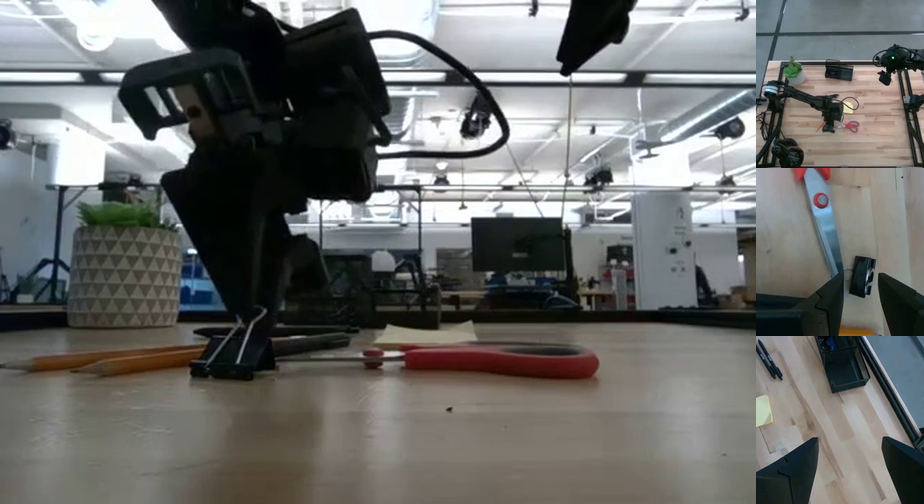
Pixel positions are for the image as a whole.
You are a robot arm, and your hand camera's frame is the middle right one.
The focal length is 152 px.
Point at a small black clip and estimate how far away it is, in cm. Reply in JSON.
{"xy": [863, 276], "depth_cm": 12.5}
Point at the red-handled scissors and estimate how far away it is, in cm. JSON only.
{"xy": [823, 224], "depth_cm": 11.3}
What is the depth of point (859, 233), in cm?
13.3
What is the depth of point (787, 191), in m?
0.10
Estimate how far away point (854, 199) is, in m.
0.13
